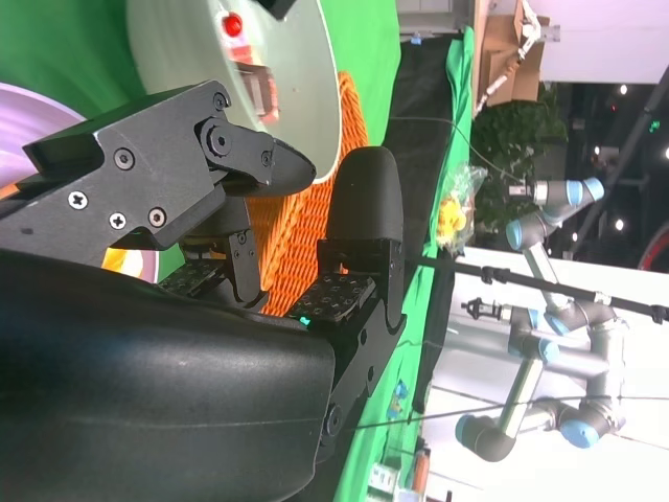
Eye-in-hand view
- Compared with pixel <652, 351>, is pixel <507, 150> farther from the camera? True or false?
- True.
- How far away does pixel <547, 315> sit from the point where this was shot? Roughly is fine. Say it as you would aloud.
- One hundred sixty centimetres.
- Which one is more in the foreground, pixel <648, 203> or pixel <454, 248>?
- Pixel <454, 248>.
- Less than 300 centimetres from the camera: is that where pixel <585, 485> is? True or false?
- True.
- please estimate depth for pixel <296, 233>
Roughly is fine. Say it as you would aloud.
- Forty-nine centimetres.
